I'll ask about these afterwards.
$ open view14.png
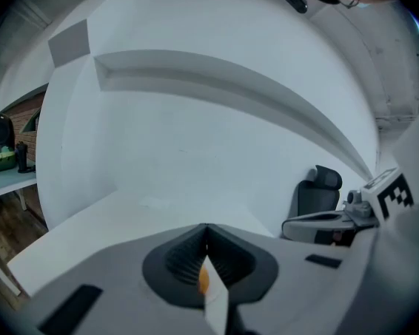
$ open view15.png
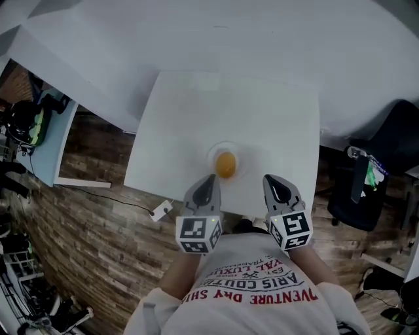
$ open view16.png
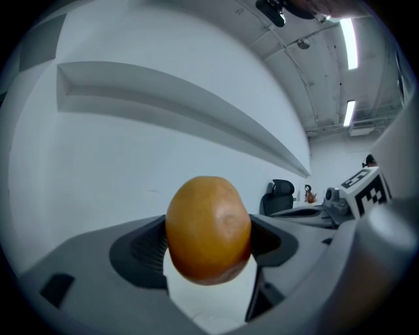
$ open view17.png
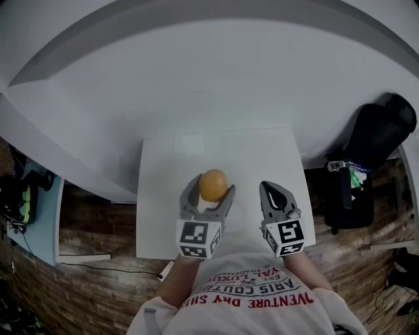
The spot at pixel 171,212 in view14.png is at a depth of 47.7 cm.
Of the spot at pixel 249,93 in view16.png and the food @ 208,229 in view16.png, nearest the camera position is the food @ 208,229 in view16.png.
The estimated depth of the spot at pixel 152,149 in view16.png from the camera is 38.2 cm.
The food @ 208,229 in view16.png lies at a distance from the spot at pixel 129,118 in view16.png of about 50.1 cm.
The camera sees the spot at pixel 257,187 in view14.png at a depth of 65.9 cm.
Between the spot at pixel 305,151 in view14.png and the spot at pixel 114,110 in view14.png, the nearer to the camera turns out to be the spot at pixel 114,110 in view14.png.
